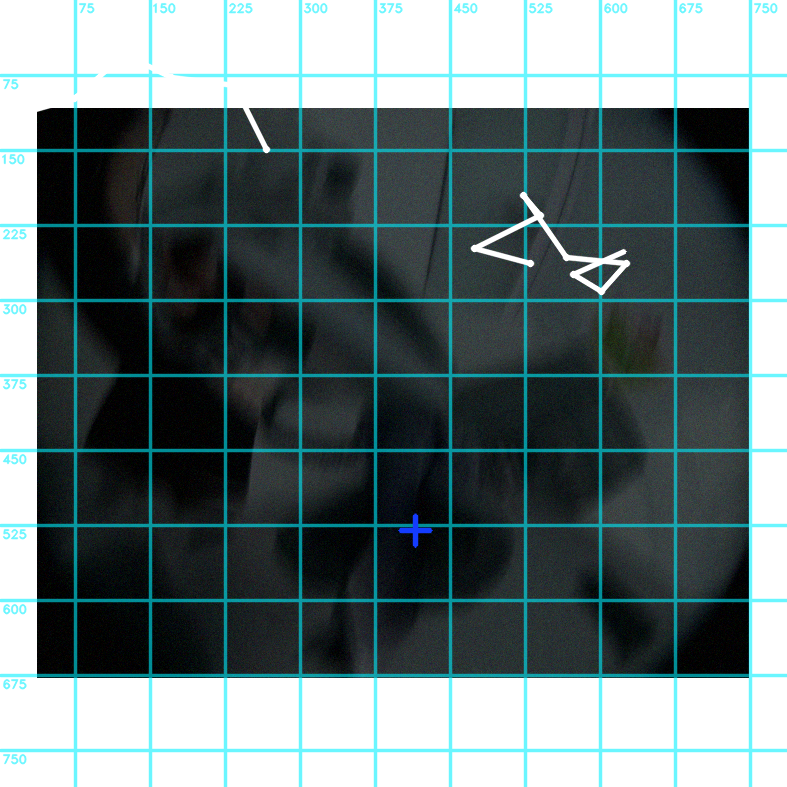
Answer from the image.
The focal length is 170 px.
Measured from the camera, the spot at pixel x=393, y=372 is 2.2 inches away.
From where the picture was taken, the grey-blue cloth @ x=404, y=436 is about 3.8 inches away.
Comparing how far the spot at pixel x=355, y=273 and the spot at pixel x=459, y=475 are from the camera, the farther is the spot at pixel x=459, y=475.
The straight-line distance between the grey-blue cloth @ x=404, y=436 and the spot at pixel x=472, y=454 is 1.9 inches.
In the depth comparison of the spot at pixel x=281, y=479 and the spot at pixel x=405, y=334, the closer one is the spot at pixel x=405, y=334.
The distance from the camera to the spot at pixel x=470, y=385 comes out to 5.1 inches.
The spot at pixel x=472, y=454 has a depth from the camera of 4.0 inches.
